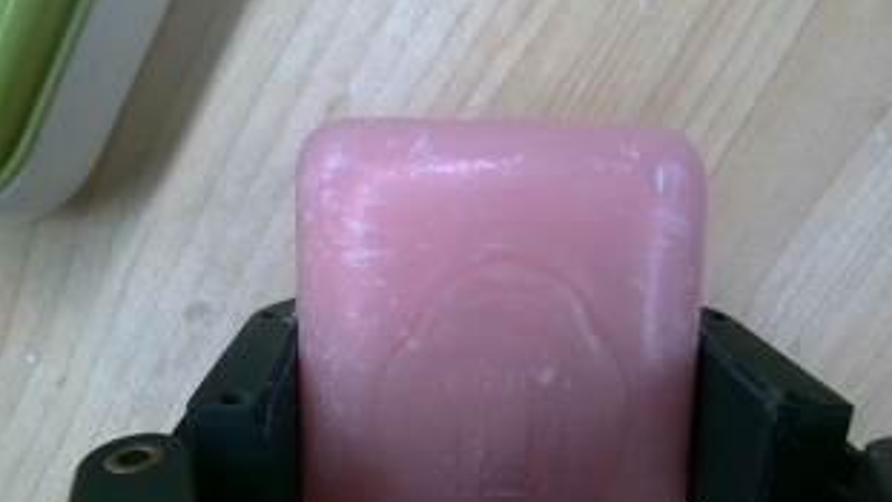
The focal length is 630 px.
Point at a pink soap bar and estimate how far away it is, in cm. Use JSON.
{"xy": [503, 236], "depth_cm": 6.6}
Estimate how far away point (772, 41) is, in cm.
11.0
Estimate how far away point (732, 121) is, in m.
0.112
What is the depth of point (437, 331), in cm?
6.7
